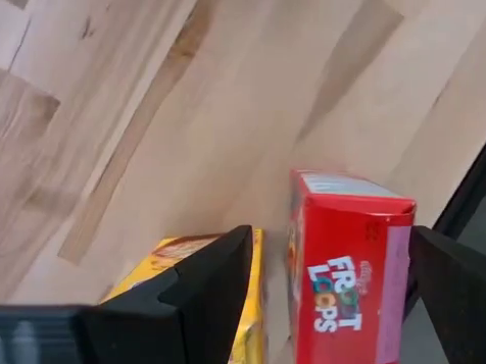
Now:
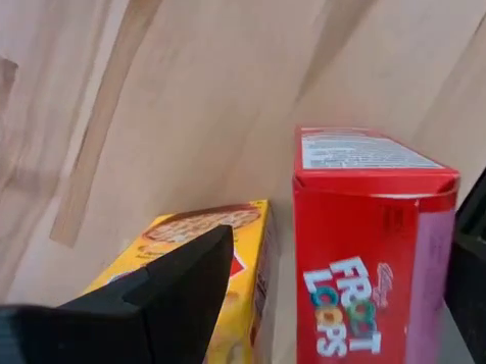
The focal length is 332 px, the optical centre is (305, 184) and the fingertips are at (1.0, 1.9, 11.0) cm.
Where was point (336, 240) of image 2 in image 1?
[332, 243]
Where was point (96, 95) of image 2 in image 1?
[124, 131]
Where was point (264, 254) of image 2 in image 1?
[262, 270]
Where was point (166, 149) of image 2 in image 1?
[179, 180]
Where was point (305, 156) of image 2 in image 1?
[310, 186]
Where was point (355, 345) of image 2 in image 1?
[343, 323]
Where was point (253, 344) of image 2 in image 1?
[261, 330]
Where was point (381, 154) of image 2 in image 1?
[363, 188]
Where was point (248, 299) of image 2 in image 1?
[258, 297]
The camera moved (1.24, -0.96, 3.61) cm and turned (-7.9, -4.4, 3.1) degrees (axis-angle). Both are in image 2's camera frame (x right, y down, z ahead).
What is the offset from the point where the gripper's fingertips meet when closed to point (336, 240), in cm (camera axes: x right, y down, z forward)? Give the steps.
In image 1: (332, 243)
Lens distortion: small
With the camera's turn undone = (332, 243) rotated by (7.9, 4.4, -3.1) degrees = (359, 195)
Parallax in y = 195 - 240 = -45 px
Pixels from centre = 195 - 184 = 11 px
Depth = (focal length * move down - pixels from centre * move ahead) / parallax = (332 * (-0.96) - 11 * 3.61) / (-45) = (-318.72 - 39.71) / (-45) = -358.43 / (-45) = 8.0 cm
Right of the camera = (x - centre x) * depth / focal length = (336 - 305) * 8.0 / 332 = 0.7 cm
Down from the camera = (y - centre y) * depth / focal length = (240 - 184) * 8.0 / 332 = 1.3 cm
Offset = (right, down, depth) - fingertips = (0.7, 1.3, 8.0) - (1.0, 1.9, 11.0) = (-0.3, -0.6, -3.0) cm
Between the fingers? maybe
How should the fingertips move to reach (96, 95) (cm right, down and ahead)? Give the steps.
In image 1: (124, 131)
Lens distortion: small
With the camera's turn undone = (124, 131) rotated by (7.9, 4.4, -3.1) degrees = (147, 95)
Parallax in x = 147 - 96 = 51 px
Pixels from centre = 147 - 305 = -158 px
Depth = (focal length * move right - pixels from centre * move ahead) / parallax = (332 * 1.24 - (-158) * 3.61) / 51 = (411.68 - (-570.38)) / 51 = 982.06 / 51 = 19.3 cm
Right of the camera ~ -12.3 cm
Down from the camera ~ -5.3 cm
Offset = (right, down, depth) - fingertips = (-12.3, -5.3, 19.3) - (1.0, 1.9, 11.0) = (-13.3, -7.2, 8.3) cm
Between the fingers? no
